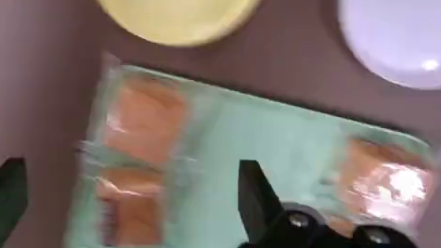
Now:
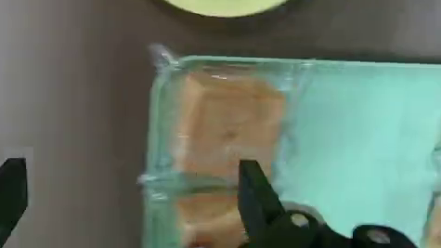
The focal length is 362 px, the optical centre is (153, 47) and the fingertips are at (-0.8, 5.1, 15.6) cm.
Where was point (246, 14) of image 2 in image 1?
[174, 45]
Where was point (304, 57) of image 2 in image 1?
[217, 84]
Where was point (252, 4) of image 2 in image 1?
[182, 38]
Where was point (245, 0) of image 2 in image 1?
[177, 35]
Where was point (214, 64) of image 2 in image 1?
[145, 75]
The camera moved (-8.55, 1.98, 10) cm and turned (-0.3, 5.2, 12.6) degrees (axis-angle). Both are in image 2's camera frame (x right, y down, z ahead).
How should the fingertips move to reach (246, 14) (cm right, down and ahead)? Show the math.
Same point in image 1: (174, 45)
Lens distortion: small
Corrected for the turn = (174, 45) rotated by (0.3, -5.2, -12.6) degrees = (140, 42)
Parallax in x = 140 - 246 = -106 px
Pixels from centre = 140 - 153 = -13 px
Depth = (focal length × move right - pixels from centre × move ahead) / parallax = (362 × (-8.55) - (-13) × 10) / (-106) = (-3095.1 - (-130)) / (-106) = -2965.1 / (-106) = 28.0 cm
Right of the camera = (x - centre x) × depth / focal length = (246 - 153) × 28.0 / 362 = 7.2 cm
Down from the camera = (y - centre y) × depth / focal length = (14 - 47) × 28.0 / 362 = -2.6 cm
From the fingertips = (right, down, depth) - fingertips = (7.2, -2.6, 28.0) - (-0.8, 5.1, 15.6) = (8.0, -7.7, 12.4) cm
Would the fingertips close on that exact spot? no
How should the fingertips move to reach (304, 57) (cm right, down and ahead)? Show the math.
Same point in image 1: (217, 84)
Lens distortion: small
Corrected for the turn = (217, 84) rotated by (0.3, -5.2, -12.6) degrees = (190, 71)
Parallax in x = 190 - 304 = -114 px
Pixels from centre = 190 - 153 = 37 px
Depth = (focal length × move right - pixels from centre × move ahead) / parallax = (362 × (-8.55) - 37 × 10) / (-114) = (-3095.1 - 370) / (-114) = -3465.1 / (-114) = 30.4 cm
Right of the camera = (x - centre x) × depth / focal length = (304 - 153) × 30.4 / 362 = 12.7 cm
Down from the camera = (y - centre y) × depth / focal length = (57 - 47) × 30.4 / 362 = 0.8 cm
From the fingertips = (right, down, depth) - fingertips = (12.7, 0.8, 30.4) - (-0.8, 5.1, 15.6) = (13.5, -4.3, 14.8) cm
Would the fingertips close on that exact spot? no
